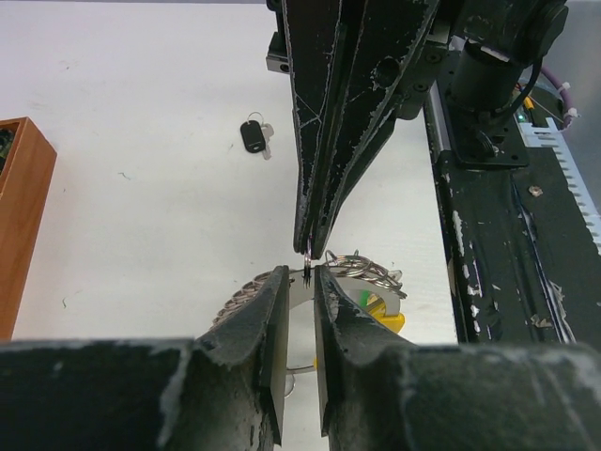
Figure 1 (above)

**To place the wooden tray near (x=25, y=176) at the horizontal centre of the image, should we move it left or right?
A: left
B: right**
B

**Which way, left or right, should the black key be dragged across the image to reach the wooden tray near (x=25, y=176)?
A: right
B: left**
B

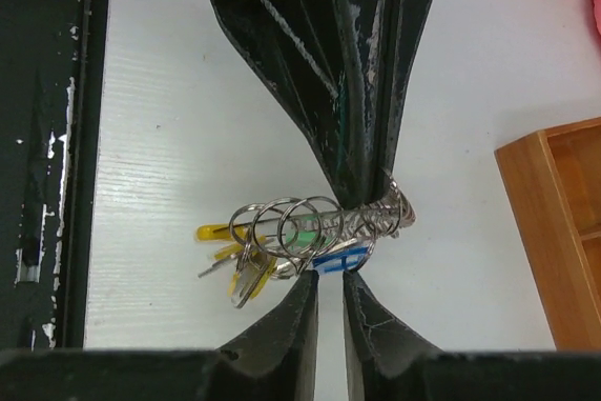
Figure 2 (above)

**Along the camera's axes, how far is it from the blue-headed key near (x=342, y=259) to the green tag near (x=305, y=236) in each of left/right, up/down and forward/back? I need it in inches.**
0.5 in left, 0.3 in up and 0.2 in back.

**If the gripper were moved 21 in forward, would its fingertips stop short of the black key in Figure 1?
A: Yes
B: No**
B

